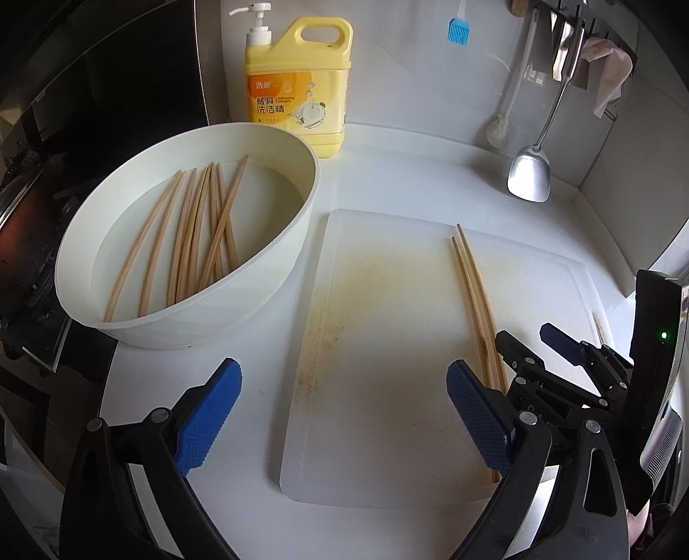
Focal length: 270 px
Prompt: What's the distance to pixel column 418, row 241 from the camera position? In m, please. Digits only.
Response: 0.264

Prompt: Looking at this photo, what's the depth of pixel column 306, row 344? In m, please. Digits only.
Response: 0.195

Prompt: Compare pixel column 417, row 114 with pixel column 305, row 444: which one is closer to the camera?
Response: pixel column 305, row 444

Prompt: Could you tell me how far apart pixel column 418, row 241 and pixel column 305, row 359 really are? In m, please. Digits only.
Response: 0.164

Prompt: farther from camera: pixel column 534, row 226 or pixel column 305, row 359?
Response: pixel column 534, row 226

